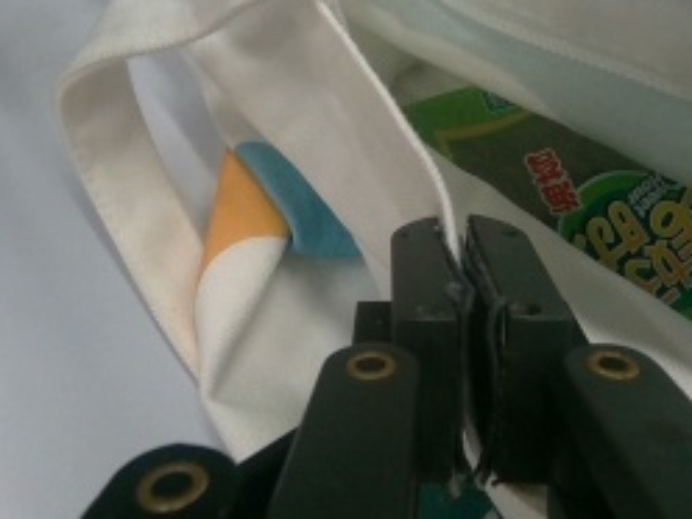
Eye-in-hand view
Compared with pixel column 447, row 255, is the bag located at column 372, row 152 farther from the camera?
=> Yes
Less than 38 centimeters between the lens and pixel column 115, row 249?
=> Yes
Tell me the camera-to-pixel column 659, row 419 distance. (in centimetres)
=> Around 5.8 centimeters
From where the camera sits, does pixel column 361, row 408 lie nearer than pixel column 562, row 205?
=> Yes
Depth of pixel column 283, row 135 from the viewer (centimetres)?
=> Around 15.7 centimeters
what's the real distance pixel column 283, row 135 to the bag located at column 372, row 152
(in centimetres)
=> Around 3.9 centimeters
